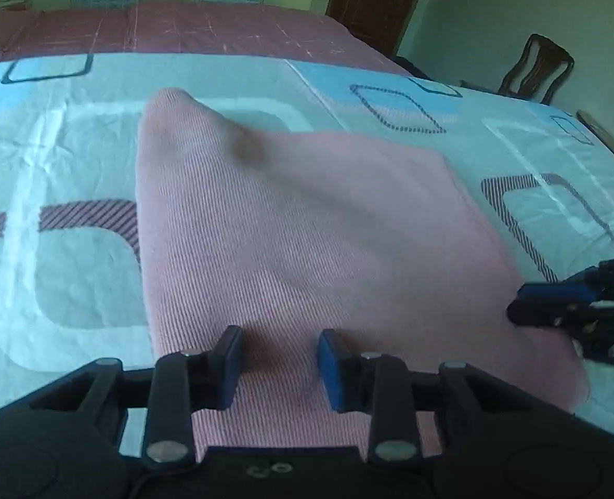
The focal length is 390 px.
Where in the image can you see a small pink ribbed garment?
(292,234)

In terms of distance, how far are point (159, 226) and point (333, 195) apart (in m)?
0.114

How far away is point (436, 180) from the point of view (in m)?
0.309

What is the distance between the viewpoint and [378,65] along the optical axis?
4.151 feet

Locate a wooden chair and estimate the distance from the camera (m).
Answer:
[537, 68], 2.042 m

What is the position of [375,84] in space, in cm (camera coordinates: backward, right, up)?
(-50.6, 9.8, 23.2)

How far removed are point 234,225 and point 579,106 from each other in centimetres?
260.0

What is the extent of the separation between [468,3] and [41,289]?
11.212 feet

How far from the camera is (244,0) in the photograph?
2.032 meters

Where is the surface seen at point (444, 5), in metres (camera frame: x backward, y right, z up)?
(-2.722, 1.228, 2.104)

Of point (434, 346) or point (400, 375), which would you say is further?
point (434, 346)

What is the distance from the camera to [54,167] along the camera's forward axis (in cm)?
23.6

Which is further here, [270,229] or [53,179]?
[53,179]

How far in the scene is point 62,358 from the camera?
154 millimetres

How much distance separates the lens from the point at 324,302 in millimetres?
176

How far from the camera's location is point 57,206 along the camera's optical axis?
21.4cm

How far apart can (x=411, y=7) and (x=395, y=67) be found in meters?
2.309

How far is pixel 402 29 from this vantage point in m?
3.093

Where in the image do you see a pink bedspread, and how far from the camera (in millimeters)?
[162, 26], 1109 millimeters
